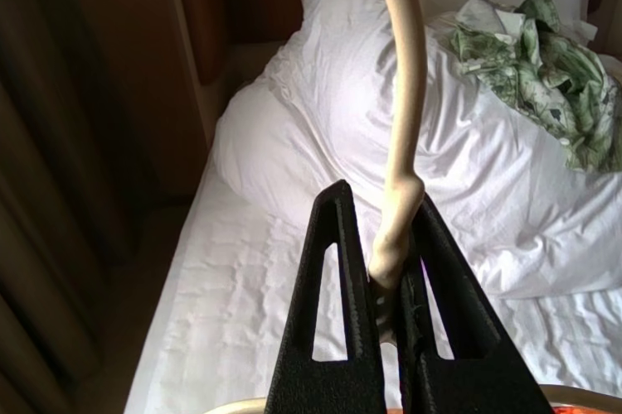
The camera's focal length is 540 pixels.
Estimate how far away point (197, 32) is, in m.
1.41
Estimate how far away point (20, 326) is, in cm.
148.9
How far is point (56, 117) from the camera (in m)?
1.72
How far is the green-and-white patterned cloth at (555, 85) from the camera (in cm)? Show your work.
Physical size ~ 16.8 cm
Opposite edges: (520, 112), (596, 54)
Apparent size = sqrt((596 - 520)**2 + (112 - 54)**2) = 96 px
Depth = focal length * physical size / apparent size = 540 * 16.8 / 96 = 94.5 cm
